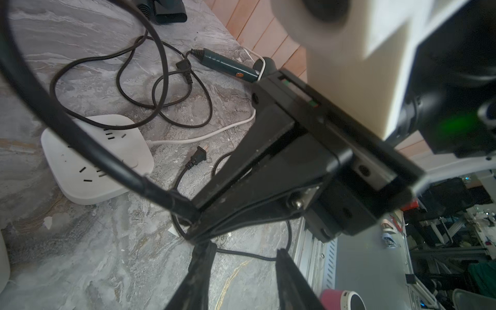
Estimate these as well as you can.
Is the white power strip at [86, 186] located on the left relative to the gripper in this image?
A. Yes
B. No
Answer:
A. Yes
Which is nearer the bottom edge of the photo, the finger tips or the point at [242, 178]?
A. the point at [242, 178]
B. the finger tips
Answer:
B. the finger tips
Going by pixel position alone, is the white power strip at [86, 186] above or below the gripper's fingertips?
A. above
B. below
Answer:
A. above
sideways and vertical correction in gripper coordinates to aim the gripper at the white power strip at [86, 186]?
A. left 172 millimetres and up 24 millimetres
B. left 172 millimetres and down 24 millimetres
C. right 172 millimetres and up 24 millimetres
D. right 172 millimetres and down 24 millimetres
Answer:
B. left 172 millimetres and down 24 millimetres
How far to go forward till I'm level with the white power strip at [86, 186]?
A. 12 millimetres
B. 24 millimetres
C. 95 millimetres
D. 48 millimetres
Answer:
C. 95 millimetres
